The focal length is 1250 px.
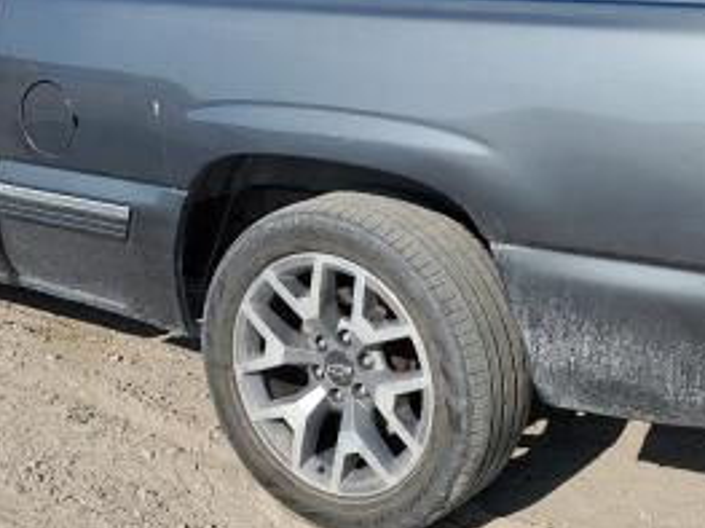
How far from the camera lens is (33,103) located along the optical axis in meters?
3.34

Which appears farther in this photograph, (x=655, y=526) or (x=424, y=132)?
(x=655, y=526)

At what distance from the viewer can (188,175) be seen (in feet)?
10.2

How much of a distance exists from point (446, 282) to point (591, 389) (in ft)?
1.26

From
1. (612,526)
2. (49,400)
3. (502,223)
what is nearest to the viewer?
(502,223)

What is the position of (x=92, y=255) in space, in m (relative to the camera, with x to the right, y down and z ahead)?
(-0.71, -0.02, 3.40)

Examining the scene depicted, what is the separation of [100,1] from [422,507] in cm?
150

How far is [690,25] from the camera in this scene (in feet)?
7.95

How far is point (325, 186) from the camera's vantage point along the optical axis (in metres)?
3.08

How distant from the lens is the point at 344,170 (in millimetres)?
2945

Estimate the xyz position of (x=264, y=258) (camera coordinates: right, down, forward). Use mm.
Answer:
(-215, -15, 3031)

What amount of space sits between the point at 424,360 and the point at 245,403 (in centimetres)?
56

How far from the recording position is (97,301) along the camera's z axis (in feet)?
11.6

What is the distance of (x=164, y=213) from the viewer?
320 cm

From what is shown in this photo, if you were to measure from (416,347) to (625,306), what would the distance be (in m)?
0.49

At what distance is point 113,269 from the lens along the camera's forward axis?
339 cm

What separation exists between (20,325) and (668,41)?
2746mm

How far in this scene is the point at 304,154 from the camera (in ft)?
9.48

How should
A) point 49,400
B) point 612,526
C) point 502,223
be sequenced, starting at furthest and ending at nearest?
point 49,400
point 612,526
point 502,223

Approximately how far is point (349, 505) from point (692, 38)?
1.37 meters

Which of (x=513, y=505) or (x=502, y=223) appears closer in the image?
(x=502, y=223)

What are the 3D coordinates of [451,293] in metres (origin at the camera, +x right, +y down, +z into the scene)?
(0.21, 0.06, 2.75)
